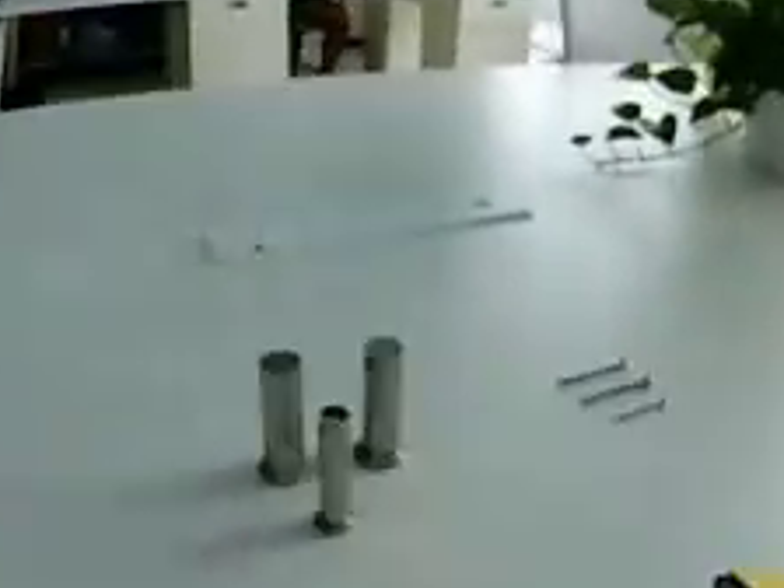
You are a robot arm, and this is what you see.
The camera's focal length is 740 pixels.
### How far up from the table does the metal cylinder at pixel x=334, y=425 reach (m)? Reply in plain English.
As it sits, the metal cylinder at pixel x=334, y=425 is 0.059 meters tall.

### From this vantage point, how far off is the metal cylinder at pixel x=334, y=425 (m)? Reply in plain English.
From the look of it, the metal cylinder at pixel x=334, y=425 is 0.294 meters from the camera.

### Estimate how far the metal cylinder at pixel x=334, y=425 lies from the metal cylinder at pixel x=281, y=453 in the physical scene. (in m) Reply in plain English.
The straight-line distance between the metal cylinder at pixel x=281, y=453 and the metal cylinder at pixel x=334, y=425 is 0.055 meters.

